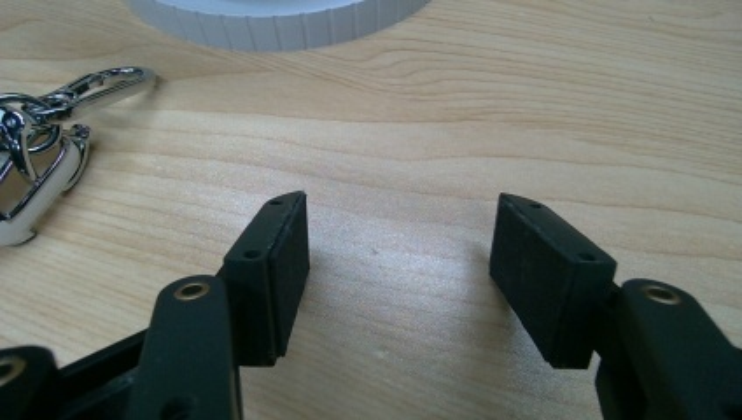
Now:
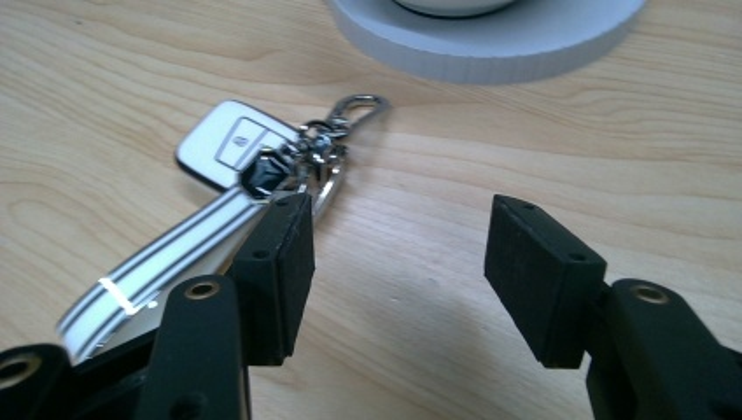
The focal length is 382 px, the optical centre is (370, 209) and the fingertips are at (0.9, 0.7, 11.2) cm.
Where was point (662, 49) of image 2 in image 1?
[467, 9]
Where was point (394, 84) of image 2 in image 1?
[174, 55]
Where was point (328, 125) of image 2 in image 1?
[39, 101]
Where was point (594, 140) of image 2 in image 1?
[387, 104]
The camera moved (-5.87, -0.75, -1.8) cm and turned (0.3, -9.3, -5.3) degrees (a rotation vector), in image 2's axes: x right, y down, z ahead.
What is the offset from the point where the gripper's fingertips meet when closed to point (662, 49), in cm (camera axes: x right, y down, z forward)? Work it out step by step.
Same point in image 1: (467, 9)
Lens distortion: small
Corrected for the turn = (467, 9) rotated by (-0.3, 9.3, 5.3) degrees = (556, 13)
Parallax in x = 556 - 662 = -106 px
Pixels from centre = 556 - 370 = 186 px
Depth = (focal length * move right - pixels from centre * move ahead) / parallax = (382 * (-5.87) - 186 * (-1.8)) / (-106) = (-2242.34 - (-334.8)) / (-106) = -1907.54 / (-106) = 18.0 cm
Right of the camera ~ 13.9 cm
Down from the camera ~ -7.6 cm
From the fingertips = (right, down, depth) - fingertips = (13.9, -7.6, 18.0) - (0.9, 0.7, 11.2) = (13.0, -8.3, 6.8) cm
Between the fingers? no
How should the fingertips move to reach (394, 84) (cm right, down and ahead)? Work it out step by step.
Same point in image 1: (174, 55)
Lens distortion: small
Corrected for the turn = (174, 55) rotated by (-0.3, 9.3, 5.3) degrees = (261, 53)
Parallax in x = 261 - 394 = -133 px
Pixels from centre = 261 - 370 = -109 px
Depth = (focal length * move right - pixels from centre * move ahead) / parallax = (382 * (-5.87) - (-109) * (-1.8)) / (-133) = (-2242.34 - 196.2) / (-133) = -2438.54 / (-133) = 18.3 cm
Right of the camera = (x - centre x) * depth / focal length = (394 - 370) * 18.3 / 382 = 1.1 cm
Down from the camera = (y - centre y) * depth / focal length = (84 - 209) * 18.3 / 382 = -6.0 cm
From the fingertips = (right, down, depth) - fingertips = (1.1, -6.0, 18.3) - (0.9, 0.7, 11.2) = (0.2, -6.7, 7.1) cm
Between the fingers? no
